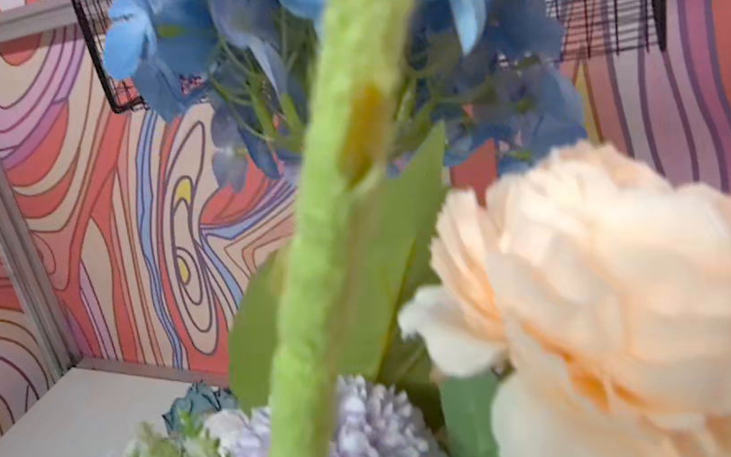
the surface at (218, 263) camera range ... 0.73 m
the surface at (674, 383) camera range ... 0.11 m
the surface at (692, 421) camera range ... 0.11 m
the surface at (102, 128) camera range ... 0.70 m
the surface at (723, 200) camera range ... 0.12 m
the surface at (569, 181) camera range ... 0.12 m
